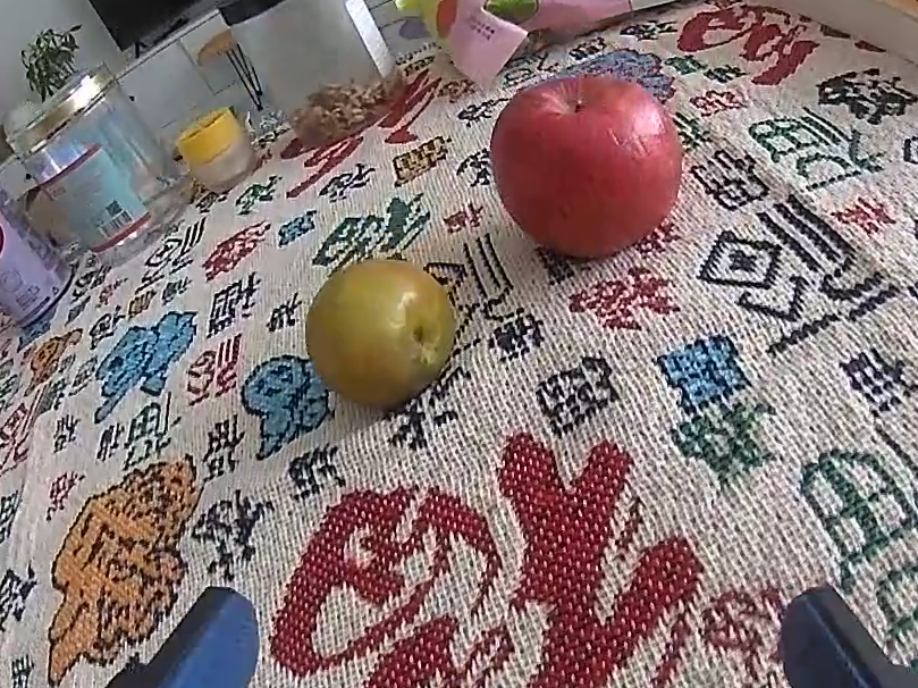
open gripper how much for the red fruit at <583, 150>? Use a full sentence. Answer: In reality, the red fruit at <583, 150> is 2.6in wide.
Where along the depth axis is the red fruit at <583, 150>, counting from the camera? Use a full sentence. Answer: The red fruit at <583, 150> appears at a camera distance of 8.5in.
